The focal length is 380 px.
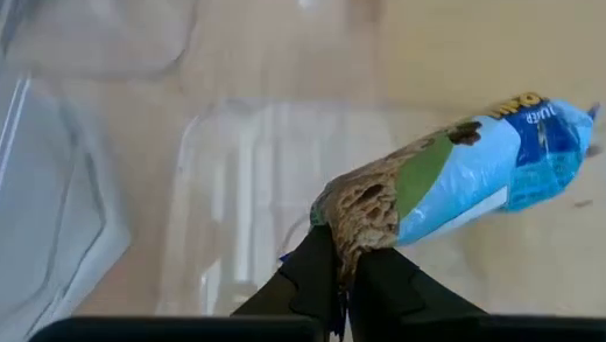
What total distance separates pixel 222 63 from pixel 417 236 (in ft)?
0.562

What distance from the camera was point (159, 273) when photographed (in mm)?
191

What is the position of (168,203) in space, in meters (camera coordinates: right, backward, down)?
(-0.072, -0.201, 0.018)

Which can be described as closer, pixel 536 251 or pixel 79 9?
pixel 536 251

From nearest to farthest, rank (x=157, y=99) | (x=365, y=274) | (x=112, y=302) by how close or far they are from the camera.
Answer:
(x=365, y=274)
(x=112, y=302)
(x=157, y=99)

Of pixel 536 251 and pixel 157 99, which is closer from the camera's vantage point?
pixel 536 251

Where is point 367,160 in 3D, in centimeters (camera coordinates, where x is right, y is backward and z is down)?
(3.5, -20.7, -0.6)

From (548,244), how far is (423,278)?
158 millimetres

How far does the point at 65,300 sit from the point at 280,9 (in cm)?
20.2

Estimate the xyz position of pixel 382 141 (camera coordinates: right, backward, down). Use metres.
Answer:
(0.044, -0.210, -0.016)

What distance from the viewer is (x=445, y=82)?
0.717 ft

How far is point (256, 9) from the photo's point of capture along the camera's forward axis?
235 mm

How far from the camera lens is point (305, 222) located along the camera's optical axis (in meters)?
0.197

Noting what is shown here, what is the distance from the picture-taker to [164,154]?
20.9 centimetres

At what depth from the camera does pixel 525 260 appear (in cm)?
19.0

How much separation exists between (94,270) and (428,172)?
0.174m

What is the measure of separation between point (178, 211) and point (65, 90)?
10.3cm

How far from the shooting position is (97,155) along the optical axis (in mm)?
209

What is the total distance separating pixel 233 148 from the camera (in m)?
0.210

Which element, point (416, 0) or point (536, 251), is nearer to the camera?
point (536, 251)

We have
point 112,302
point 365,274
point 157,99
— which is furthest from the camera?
point 157,99

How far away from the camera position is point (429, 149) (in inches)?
4.06

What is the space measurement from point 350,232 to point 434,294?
2.7 centimetres
